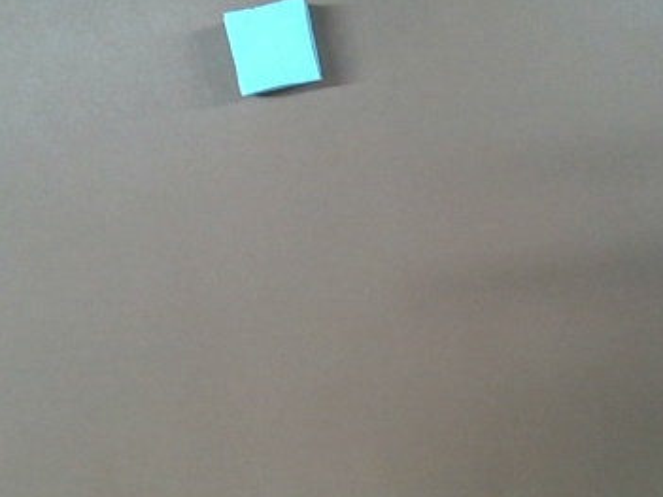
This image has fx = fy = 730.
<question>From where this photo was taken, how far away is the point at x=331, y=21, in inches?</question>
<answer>That's 23.3 in.</answer>
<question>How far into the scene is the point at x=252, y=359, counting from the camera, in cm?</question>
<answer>Approximately 64.8 cm.</answer>
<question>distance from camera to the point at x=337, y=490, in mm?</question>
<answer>I'd estimate 671 mm.</answer>
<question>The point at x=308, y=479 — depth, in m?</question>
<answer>I'd estimate 0.670 m.</answer>
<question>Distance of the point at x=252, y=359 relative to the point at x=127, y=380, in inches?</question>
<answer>It's about 4.5 in.</answer>
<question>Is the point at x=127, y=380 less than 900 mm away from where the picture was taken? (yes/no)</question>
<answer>Yes</answer>
